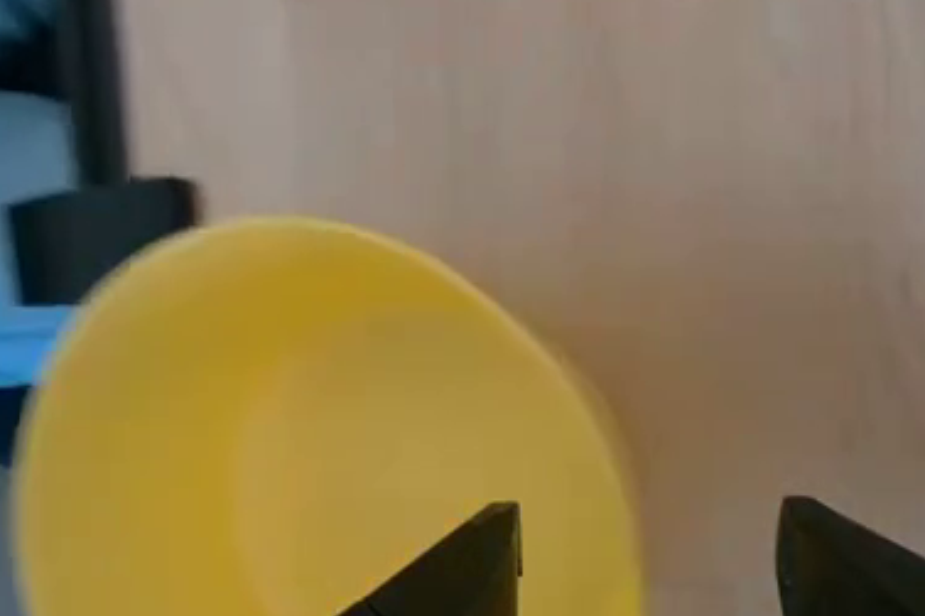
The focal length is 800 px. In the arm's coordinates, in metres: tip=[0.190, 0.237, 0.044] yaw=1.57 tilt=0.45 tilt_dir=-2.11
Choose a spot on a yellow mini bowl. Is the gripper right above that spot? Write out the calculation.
Yellow mini bowl: at (305, 477)
Where the gripper would land: (712, 467)
Offset right in the picture ~ -0.089 m
Offset up in the picture ~ -0.008 m
Picture right, in the arm's axes = (cos(yaw), sin(yaw)) = (cos(1.57), sin(1.57)) = (0.001, 1.000)
Picture up, in the arm's axes = (-sin(yaw), cos(yaw)) = (-1.000, 0.001)
Move = offset right * picture right + offset up * picture up = -0.089 * (0.001, 1.000) + (-0.008) * (-1.000, 0.001) = (0.008, -0.089) m
Goal = tip + move = (0.190, 0.237) + (0.008, -0.089) = (0.198, 0.148) m
Length of the move = sqrt(0.008**2 + (-0.089)**2) = 0.089 m
Lined up (within 0.02 m)? 0.089 >= 0.02, so no
